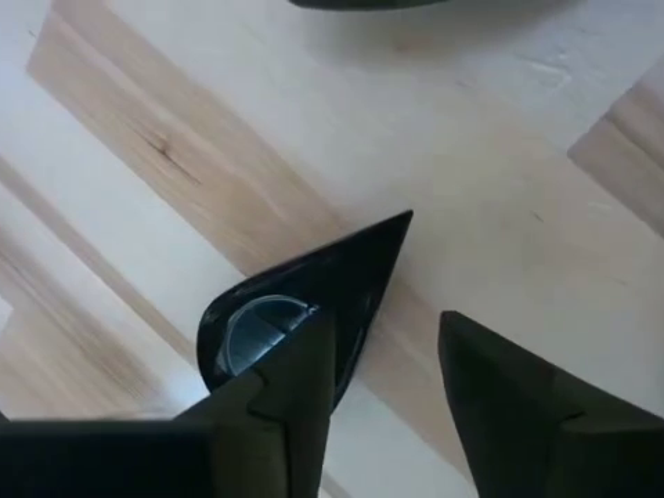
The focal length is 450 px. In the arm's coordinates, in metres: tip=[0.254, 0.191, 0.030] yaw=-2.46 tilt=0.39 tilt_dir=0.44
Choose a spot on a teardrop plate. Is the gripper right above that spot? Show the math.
Teardrop plate: pixel (305, 296)
Where the gripper would land: (417, 290)
Gap right in the picture ~ -0.028 m
Gap up in the picture ~ 0.001 m
Picture right, in the arm's axes = (cos(yaw), sin(yaw)) = (cos(-2.46), sin(-2.46)) = (-0.777, -0.630)
Picture up, in the arm's axes = (-sin(yaw), cos(yaw)) = (0.630, -0.777)
Move = gap right * picture right + gap up * picture up = -0.028 * (-0.777, -0.630) + 0.001 * (0.630, -0.777) = (0.022, 0.017) m
Goal = tip + move = (0.254, 0.191) + (0.022, 0.017) = (0.276, 0.208) m
Distance to move = sqrt(0.022**2 + 0.017**2) = 0.028 m
Lined up (within 0.02 m)? 0.028 >= 0.02, so no
